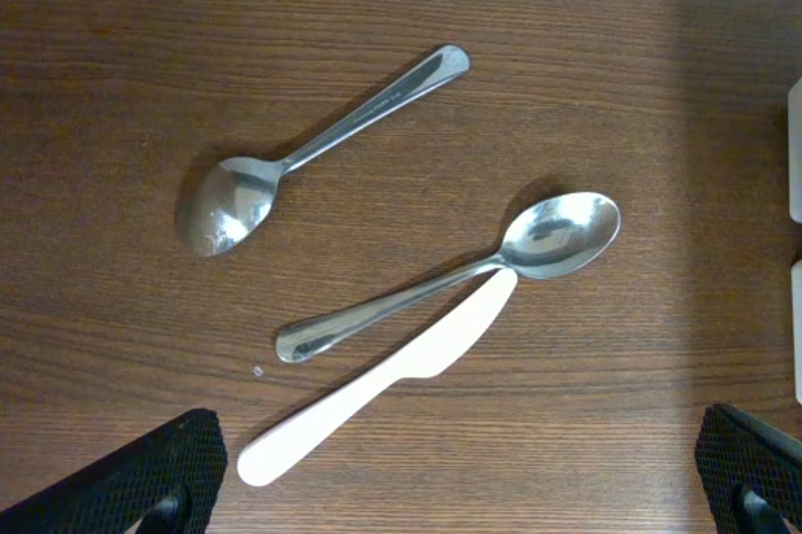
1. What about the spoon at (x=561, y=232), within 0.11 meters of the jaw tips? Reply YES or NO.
NO
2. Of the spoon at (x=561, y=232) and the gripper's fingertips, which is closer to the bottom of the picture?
The gripper's fingertips are closer to the bottom edge than the spoon at (x=561, y=232).
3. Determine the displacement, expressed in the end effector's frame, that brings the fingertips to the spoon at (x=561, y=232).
Measured from the fingertips in the gripper's frame, the spoon at (x=561, y=232) lies 5.3 centimeters to the right, 3.8 centimeters down and 18.5 centimeters forward.
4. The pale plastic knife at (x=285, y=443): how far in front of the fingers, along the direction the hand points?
Still 12.2 centimeters.
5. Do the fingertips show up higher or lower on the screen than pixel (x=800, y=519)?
The fingertips are higher in the photo.
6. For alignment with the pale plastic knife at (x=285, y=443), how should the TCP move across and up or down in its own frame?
It's 9.4 centimeters to the left and 13.2 centimeters down.
